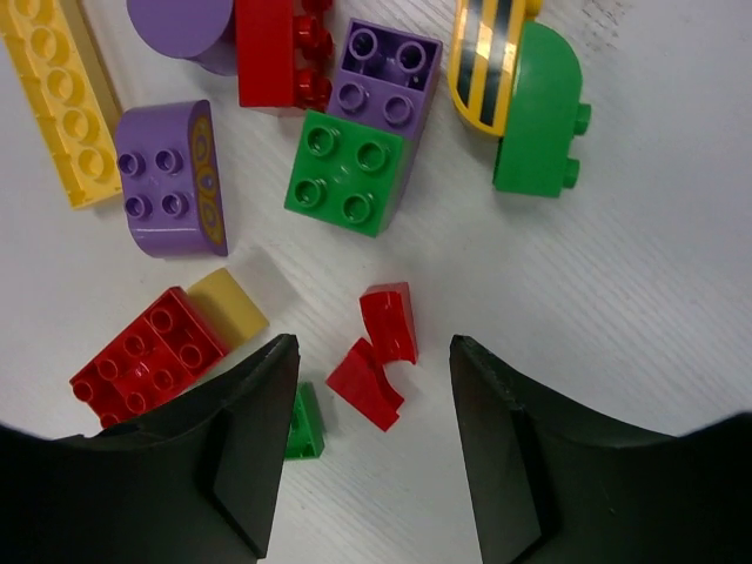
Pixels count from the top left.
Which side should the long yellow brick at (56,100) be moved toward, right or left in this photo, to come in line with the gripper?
right
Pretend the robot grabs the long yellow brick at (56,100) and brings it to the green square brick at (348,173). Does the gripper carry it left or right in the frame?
right
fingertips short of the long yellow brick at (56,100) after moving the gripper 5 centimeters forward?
yep
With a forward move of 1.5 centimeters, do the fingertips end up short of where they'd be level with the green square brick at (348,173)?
yep
